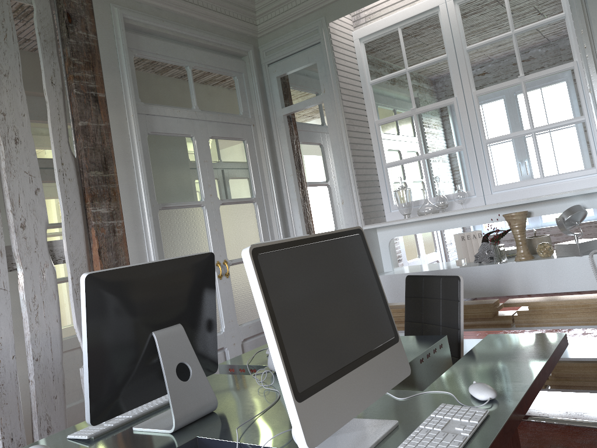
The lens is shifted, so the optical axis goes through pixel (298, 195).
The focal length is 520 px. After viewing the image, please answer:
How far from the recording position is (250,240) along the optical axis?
366cm

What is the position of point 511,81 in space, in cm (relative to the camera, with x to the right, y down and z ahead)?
(135, -72, 326)

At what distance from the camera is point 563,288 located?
2.83 metres

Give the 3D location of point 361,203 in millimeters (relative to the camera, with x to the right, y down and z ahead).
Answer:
(433, 60, 3563)

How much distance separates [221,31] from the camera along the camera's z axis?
3.72m

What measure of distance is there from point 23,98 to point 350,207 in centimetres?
208

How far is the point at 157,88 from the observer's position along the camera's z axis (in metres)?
3.23

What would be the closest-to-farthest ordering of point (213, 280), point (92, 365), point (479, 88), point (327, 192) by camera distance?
point (92, 365)
point (213, 280)
point (479, 88)
point (327, 192)

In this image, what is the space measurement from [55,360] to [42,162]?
2170mm

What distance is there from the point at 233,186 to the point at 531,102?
2.02m

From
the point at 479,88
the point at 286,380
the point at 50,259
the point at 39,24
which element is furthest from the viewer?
the point at 479,88

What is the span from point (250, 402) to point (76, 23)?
2.22m

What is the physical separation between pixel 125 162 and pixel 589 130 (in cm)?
267

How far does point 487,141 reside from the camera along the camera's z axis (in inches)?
132

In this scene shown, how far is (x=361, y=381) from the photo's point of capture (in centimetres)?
120

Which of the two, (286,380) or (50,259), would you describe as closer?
(286,380)

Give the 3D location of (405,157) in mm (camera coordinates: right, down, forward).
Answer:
(774, -274, 3733)

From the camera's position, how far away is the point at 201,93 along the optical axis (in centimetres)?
353

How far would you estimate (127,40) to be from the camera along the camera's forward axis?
307 centimetres

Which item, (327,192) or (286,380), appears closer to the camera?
(286,380)

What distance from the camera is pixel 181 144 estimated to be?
3.30 meters

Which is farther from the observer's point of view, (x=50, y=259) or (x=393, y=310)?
(x=393, y=310)

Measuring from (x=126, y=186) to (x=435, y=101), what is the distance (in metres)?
2.13
